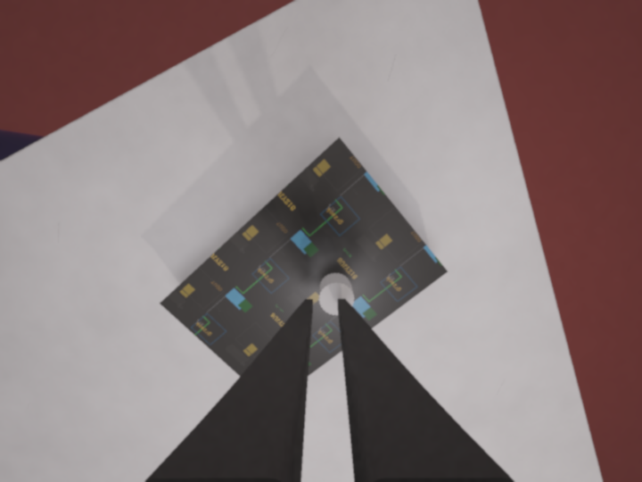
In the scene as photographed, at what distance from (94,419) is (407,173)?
36.2cm

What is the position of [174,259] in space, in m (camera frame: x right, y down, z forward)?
(-0.119, 0.015, 0.208)

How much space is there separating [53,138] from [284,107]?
0.17m

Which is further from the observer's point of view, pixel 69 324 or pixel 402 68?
pixel 69 324

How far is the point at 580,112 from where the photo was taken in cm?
100.8

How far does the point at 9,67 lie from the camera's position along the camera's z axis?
0.99 m

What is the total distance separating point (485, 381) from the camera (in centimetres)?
23.1

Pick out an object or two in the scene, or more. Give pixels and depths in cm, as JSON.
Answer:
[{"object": "book", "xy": [298, 258], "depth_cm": 17.8}, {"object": "cap", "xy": [334, 292], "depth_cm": 16.5}]

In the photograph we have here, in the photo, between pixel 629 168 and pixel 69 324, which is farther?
pixel 629 168

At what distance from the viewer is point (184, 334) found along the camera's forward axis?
0.22 m

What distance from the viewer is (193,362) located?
0.23 metres

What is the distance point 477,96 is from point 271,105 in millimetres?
144

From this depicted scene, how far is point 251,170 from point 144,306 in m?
0.15

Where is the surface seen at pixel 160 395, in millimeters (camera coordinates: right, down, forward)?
(-150, 144, 239)

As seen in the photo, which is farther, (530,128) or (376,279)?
(530,128)

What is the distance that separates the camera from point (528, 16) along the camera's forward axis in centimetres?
93.7

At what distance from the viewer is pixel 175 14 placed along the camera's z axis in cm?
94.8

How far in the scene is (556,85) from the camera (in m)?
0.99
